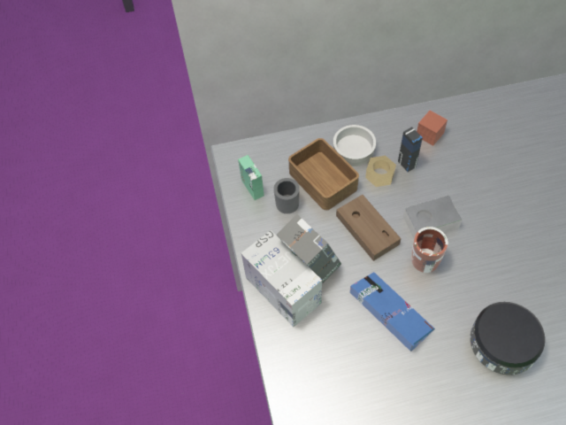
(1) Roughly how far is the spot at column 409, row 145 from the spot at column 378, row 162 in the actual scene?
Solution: 2 in
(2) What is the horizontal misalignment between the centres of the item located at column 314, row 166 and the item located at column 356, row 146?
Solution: 3 in
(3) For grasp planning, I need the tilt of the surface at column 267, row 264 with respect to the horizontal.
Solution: 0°
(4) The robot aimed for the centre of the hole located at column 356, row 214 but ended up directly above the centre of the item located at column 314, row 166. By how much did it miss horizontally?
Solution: 3 in
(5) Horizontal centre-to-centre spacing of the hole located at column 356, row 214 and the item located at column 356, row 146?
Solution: 5 in
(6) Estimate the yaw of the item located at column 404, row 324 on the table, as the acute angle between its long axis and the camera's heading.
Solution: 38°
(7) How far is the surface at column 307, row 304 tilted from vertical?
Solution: 0°
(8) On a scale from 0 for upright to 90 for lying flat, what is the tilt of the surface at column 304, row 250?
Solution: 73°
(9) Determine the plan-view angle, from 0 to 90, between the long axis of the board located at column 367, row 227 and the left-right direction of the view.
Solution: 57°
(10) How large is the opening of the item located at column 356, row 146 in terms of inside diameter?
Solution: 2 in
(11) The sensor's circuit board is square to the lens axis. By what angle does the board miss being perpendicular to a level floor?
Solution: 58°
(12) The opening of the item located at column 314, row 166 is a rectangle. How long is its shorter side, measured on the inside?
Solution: 2 in
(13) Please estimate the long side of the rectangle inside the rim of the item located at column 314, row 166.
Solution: 3 in
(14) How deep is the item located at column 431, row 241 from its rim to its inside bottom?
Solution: 2 in
